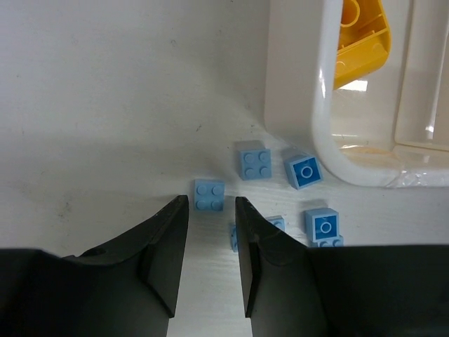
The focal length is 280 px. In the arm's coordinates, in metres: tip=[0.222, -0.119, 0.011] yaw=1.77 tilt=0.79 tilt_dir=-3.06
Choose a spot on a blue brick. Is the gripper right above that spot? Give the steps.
Blue brick: pixel (209, 191)
Where the gripper would land: (214, 201)
Offset right in the image: about -0.003 m
Offset up in the image: about 0.006 m
Image right, in the arm's axes = (cos(yaw), sin(yaw)) = (cos(1.77), sin(1.77)) = (-0.198, 0.980)
Image up, in the arm's axes = (-sin(yaw), cos(yaw)) = (-0.980, -0.198)
Move = offset right * image right + offset up * image up = -0.003 * (-0.198, 0.980) + 0.006 * (-0.980, -0.198) = (-0.005, -0.004) m
New position = tip + move = (0.222, -0.119) + (-0.005, -0.004) = (0.217, -0.123) m
Length of the move = sqrt((-0.005)^2 + (-0.004)^2) = 0.006 m
Lined up (within 0.02 m)? 0.006 < 0.02, so yes
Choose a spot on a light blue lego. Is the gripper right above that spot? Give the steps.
Light blue lego: pixel (303, 170)
Where the gripper would land: (214, 201)
Offset right in the image: about 0.048 m
Offset up in the image: about 0.017 m
Image right, in the arm's axes = (cos(yaw), sin(yaw)) = (cos(1.77), sin(1.77)) = (-0.198, 0.980)
Image up, in the arm's axes = (-sin(yaw), cos(yaw)) = (-0.980, -0.198)
Move = offset right * image right + offset up * image up = 0.048 * (-0.198, 0.980) + 0.017 * (-0.980, -0.198) = (-0.026, 0.044) m
New position = tip + move = (0.222, -0.119) + (-0.026, 0.044) = (0.196, -0.075) m
Length of the move = sqrt((-0.026)^2 + 0.044^2) = 0.051 m
Lined up (within 0.02 m)? 0.051 >= 0.02, so no
